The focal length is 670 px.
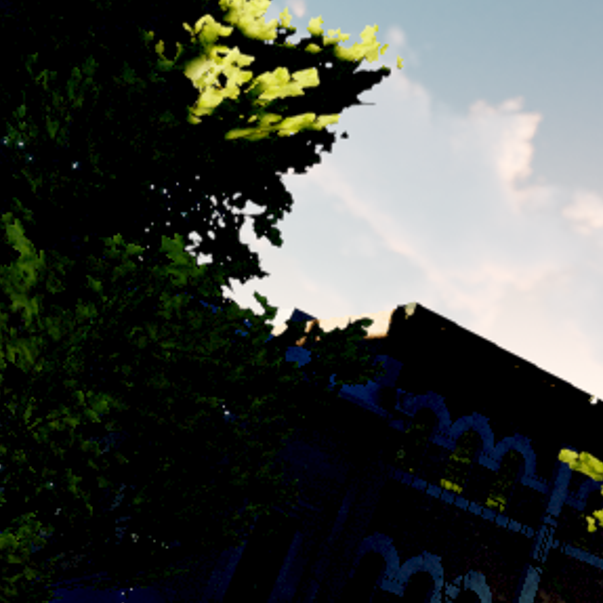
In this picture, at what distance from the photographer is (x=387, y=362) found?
37.7ft

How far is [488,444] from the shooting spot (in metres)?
12.1

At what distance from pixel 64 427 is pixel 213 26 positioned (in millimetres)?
2637

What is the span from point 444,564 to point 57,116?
9.03 metres

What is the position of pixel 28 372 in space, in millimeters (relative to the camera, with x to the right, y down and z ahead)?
(-1701, 430, 4448)

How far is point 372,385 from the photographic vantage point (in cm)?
1026

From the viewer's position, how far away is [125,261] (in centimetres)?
439

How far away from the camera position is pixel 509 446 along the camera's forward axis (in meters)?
12.2

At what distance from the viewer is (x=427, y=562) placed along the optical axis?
458 inches

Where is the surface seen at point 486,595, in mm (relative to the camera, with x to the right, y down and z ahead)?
(3276, 5099, 11918)

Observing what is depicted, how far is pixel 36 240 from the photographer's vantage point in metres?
5.44

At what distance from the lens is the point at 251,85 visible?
387 centimetres

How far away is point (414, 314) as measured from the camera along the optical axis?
11.5 meters

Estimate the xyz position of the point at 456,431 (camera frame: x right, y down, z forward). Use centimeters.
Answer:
(280, 228, 1196)
